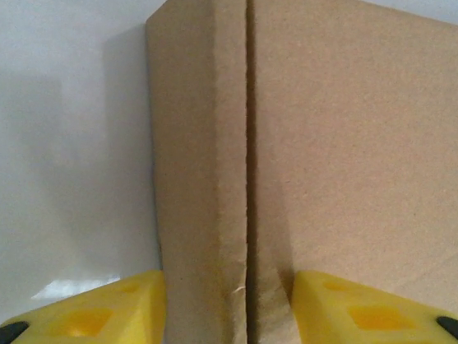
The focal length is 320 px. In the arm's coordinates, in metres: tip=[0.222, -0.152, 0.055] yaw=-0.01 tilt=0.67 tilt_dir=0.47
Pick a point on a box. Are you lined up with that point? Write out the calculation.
Box: pixel (321, 117)
Going straight down, the gripper lands at: (231, 286)
Gap right in the image: about 0.027 m
Gap up in the image: about 0.048 m
Image right, in the arm's axes = (cos(yaw), sin(yaw)) = (cos(-0.01), sin(-0.01)) = (1.000, -0.010)
Image up, in the arm's axes = (-sin(yaw), cos(yaw)) = (0.010, 1.000)
Move = gap right * image right + gap up * image up = 0.027 * (1.000, -0.010) + 0.048 * (0.010, 1.000) = (0.027, 0.048) m
Goal = tip + move = (0.222, -0.152) + (0.027, 0.048) = (0.249, -0.104) m
Distance to move = sqrt(0.027^2 + 0.048^2) = 0.055 m
Lined up (within 0.02 m)? 0.055 >= 0.02, so no
